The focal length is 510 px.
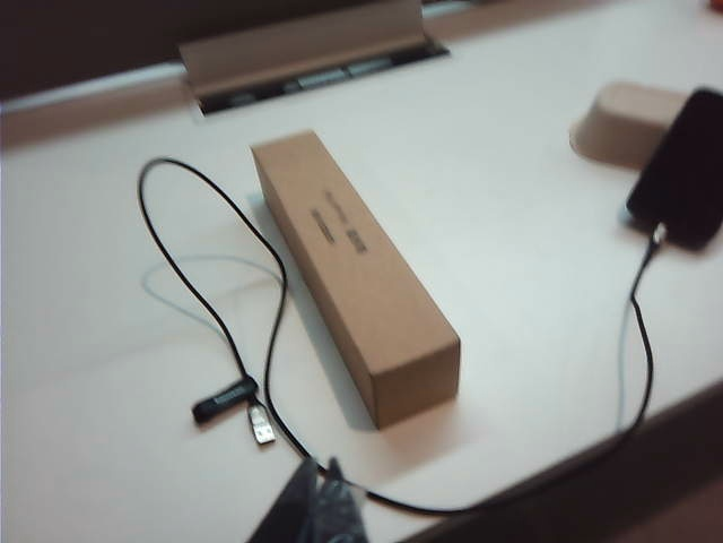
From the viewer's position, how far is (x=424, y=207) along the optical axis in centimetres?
52.9

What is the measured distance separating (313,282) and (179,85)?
0.476 metres

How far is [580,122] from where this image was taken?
62.6 centimetres

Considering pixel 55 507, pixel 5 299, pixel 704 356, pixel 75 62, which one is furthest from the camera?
pixel 75 62

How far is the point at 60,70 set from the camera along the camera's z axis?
2.216 feet

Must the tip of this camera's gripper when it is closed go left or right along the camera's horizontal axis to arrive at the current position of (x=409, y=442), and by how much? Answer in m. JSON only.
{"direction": "right", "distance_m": 0.036}

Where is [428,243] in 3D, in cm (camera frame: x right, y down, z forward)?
(5.5, -2.8, 49.3)

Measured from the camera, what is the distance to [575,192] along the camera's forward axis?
1.761 feet

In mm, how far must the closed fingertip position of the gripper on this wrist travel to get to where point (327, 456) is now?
272

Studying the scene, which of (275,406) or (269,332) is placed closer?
(275,406)

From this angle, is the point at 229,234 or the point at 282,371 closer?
the point at 282,371

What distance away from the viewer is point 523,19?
838 millimetres

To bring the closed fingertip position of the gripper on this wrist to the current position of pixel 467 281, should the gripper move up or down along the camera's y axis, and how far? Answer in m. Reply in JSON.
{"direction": "up", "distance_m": 0.031}

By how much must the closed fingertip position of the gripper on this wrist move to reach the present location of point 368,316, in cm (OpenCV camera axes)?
(0.8, -0.8, 25.5)

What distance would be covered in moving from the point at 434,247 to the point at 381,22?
1.499ft

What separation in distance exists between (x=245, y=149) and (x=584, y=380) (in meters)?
0.448

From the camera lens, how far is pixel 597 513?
874 millimetres

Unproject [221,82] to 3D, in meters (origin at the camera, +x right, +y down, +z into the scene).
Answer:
(-0.212, -0.271, 0.731)

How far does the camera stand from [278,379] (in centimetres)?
39.5

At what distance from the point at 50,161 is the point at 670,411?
68.3 cm

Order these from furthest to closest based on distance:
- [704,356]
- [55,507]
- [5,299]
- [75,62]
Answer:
[75,62], [5,299], [704,356], [55,507]

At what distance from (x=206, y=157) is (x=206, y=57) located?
7.62 inches

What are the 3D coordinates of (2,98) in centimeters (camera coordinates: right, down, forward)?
(-48.4, -22.8, 67.3)

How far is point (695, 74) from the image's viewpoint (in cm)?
69.8

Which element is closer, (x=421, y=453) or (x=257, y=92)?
(x=421, y=453)

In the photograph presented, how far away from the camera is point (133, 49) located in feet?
2.269

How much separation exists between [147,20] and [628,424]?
714 millimetres
